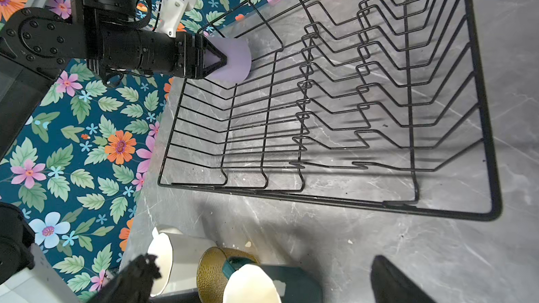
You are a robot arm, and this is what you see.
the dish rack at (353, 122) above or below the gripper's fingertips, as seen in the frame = above
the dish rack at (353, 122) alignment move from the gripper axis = right: 146 millimeters, down: 50 millimeters
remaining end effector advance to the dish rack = 252 millimeters
